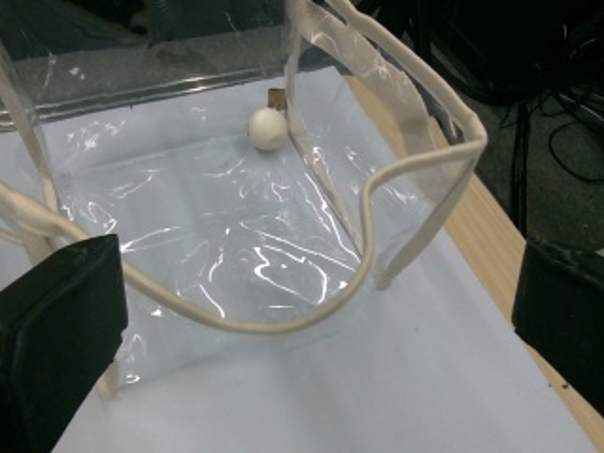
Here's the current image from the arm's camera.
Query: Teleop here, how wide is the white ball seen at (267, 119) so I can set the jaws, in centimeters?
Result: Around 3.8 centimeters across.
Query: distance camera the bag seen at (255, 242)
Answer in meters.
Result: The depth is 0.369 meters.
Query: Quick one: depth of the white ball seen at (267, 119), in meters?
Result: About 0.409 meters.
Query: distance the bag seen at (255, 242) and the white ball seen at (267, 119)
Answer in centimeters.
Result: 12.7 centimeters
